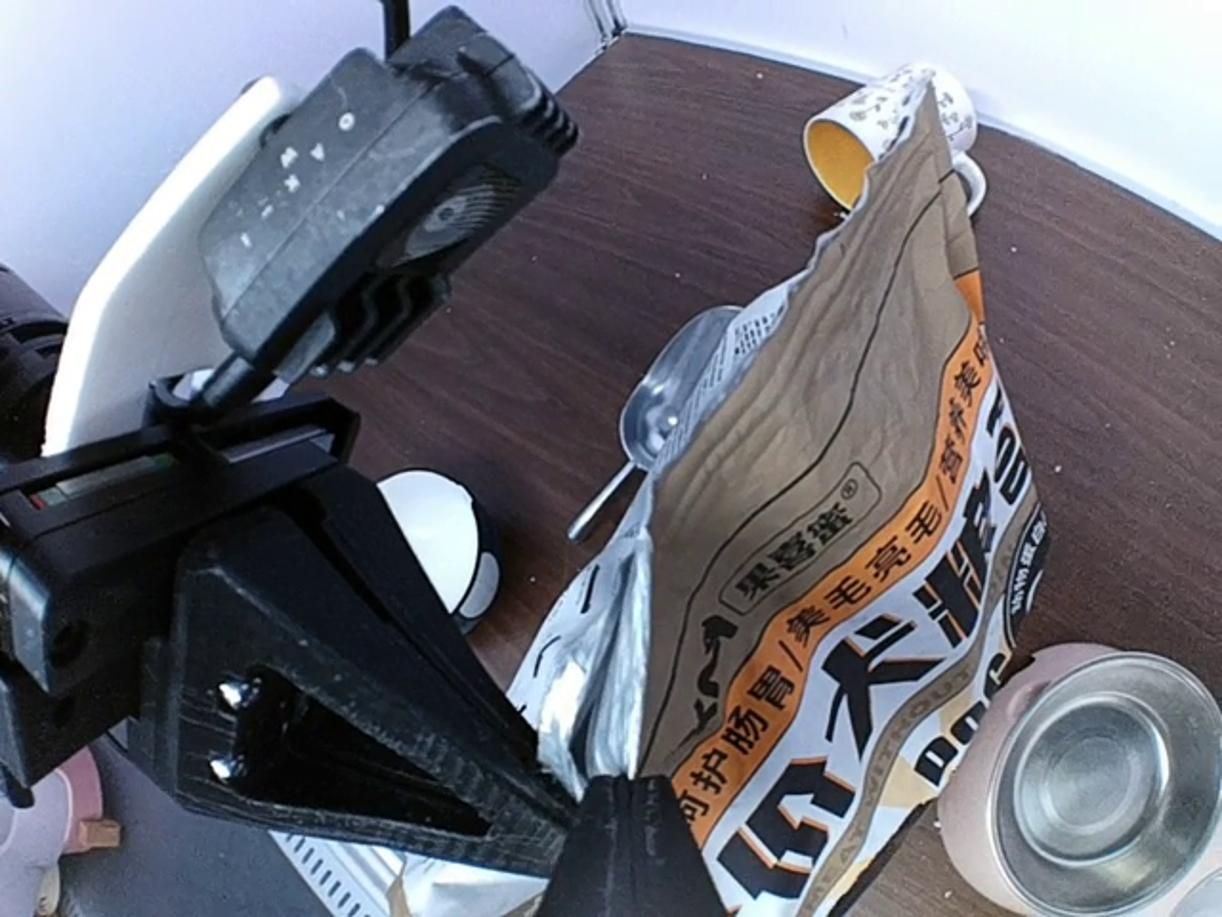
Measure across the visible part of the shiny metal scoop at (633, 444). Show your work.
Actual size ≈ 16.7 cm
Edges: (581, 539), (708, 310)
Size in the image = √((708 − 581)² + (539 − 310)²) = 262 px
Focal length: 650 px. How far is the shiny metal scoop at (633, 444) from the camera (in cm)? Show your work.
Depth = focal length × actual size ÷ size in the image = 650 × 16.7 ÷ 262 = 41.4 cm
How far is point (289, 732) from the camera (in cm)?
10.1
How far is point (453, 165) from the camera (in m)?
0.067
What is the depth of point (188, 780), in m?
0.086
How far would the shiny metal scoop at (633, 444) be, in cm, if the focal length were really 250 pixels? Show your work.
Depth = focal length × actual size ÷ size in the image = 250 × 16.7 ÷ 262 = 15.9 cm
